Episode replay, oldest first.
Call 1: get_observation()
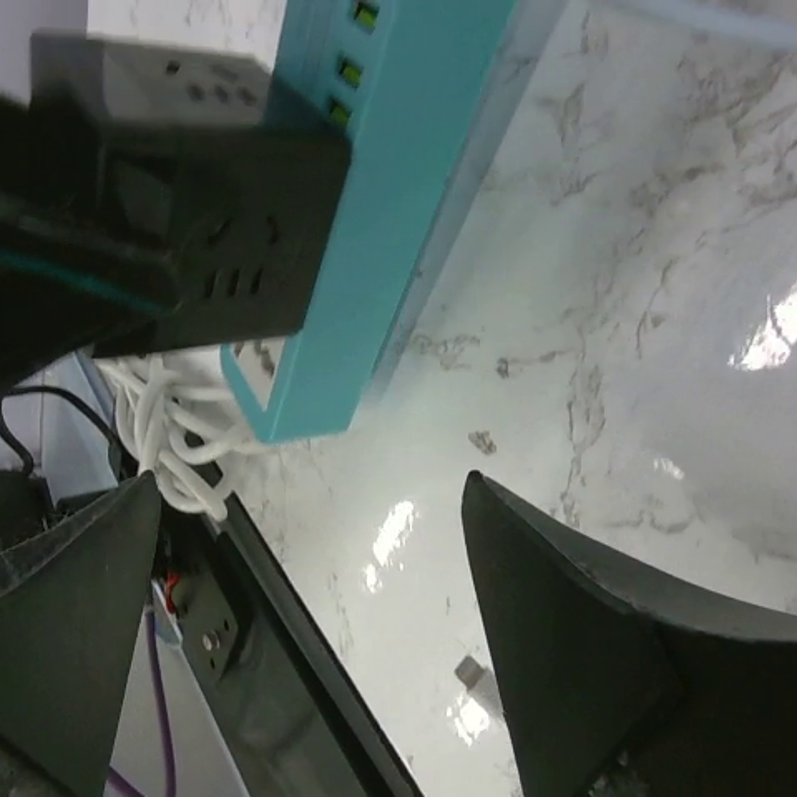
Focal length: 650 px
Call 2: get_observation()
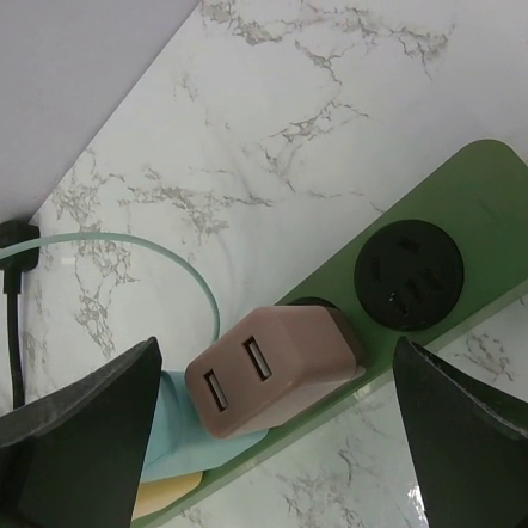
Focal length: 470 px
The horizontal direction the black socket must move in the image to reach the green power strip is right.
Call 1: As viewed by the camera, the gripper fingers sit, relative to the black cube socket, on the right.
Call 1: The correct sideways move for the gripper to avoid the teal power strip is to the left.
